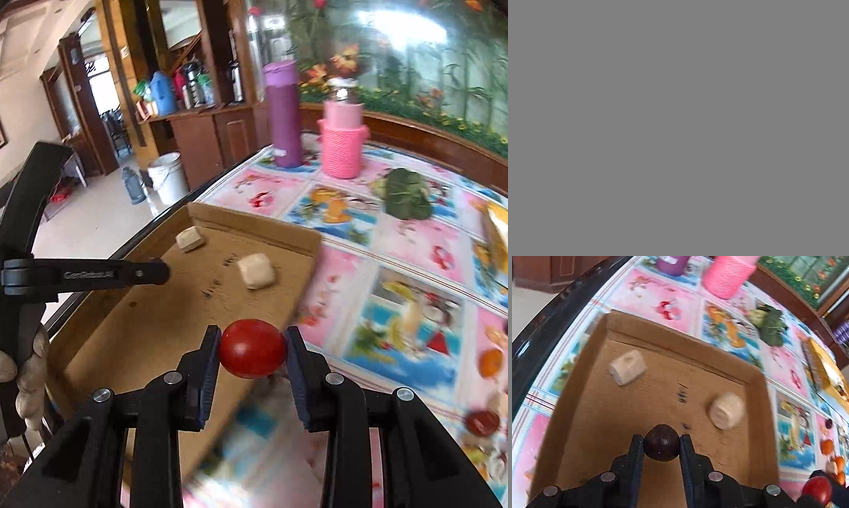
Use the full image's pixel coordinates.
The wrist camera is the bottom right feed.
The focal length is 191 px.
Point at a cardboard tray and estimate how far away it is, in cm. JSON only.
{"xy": [588, 355], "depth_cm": 16.7}
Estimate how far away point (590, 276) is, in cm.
25.4
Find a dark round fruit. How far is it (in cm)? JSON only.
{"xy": [661, 442], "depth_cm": 11.6}
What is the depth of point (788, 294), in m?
1.000
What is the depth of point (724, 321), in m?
0.318
